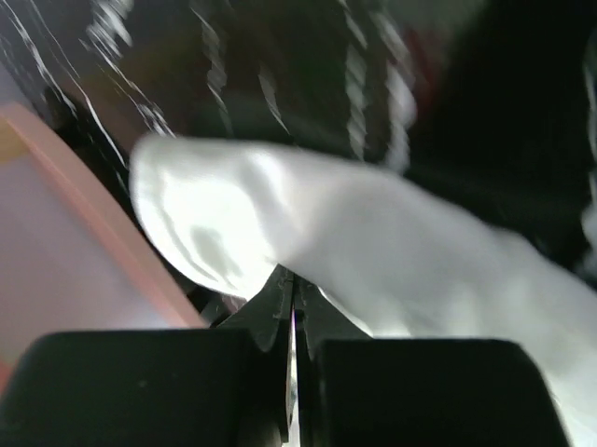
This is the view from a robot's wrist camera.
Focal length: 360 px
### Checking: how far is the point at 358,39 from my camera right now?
about 7 centimeters

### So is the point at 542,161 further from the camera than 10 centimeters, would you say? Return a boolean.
false

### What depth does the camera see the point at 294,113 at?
about 10 centimeters

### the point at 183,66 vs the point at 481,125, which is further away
the point at 183,66

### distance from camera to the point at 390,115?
about 8 centimeters

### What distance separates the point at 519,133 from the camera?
about 6 centimeters

